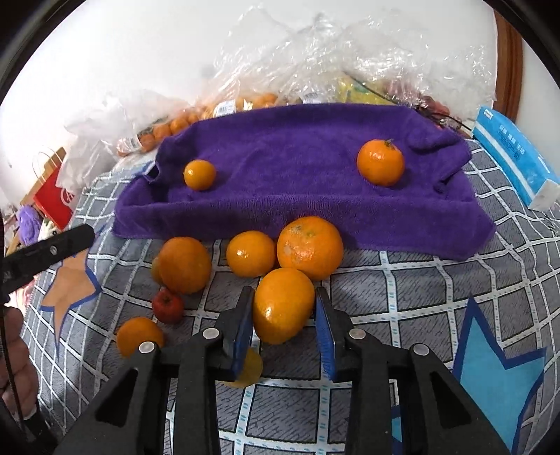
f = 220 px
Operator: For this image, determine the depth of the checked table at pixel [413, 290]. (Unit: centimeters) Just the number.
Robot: 11.8
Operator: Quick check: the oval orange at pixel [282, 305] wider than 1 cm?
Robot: Yes
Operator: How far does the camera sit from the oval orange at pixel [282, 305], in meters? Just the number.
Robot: 0.100
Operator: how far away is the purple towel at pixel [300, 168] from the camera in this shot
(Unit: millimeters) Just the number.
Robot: 214
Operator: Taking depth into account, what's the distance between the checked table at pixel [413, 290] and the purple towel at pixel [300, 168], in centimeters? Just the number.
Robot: 15.7
